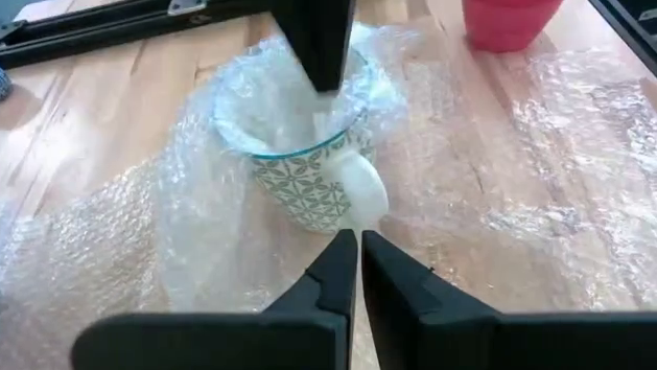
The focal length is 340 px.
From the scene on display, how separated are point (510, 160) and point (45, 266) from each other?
37.9cm

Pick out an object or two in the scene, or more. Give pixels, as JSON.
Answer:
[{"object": "handle", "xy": [365, 197]}]

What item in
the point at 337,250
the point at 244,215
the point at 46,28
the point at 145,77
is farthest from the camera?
the point at 46,28

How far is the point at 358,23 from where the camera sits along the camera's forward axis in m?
0.37

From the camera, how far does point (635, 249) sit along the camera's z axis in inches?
7.85

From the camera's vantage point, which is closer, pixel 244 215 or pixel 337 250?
pixel 337 250

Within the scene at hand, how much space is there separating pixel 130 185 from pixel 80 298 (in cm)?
10.1

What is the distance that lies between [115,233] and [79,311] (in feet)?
0.21

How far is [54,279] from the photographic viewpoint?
0.27 m

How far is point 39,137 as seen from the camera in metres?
0.38

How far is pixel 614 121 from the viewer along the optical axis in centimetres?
24.8

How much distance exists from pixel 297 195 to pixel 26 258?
27.1 cm

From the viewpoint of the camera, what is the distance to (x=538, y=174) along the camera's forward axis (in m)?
0.24

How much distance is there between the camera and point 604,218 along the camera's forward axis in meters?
0.21

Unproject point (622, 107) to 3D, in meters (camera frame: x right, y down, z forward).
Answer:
(0.222, -0.059, 0.253)

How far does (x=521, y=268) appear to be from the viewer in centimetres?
20.6

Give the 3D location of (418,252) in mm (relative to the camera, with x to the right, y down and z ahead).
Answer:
(60, 45, 224)

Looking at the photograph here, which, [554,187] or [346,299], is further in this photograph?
[554,187]
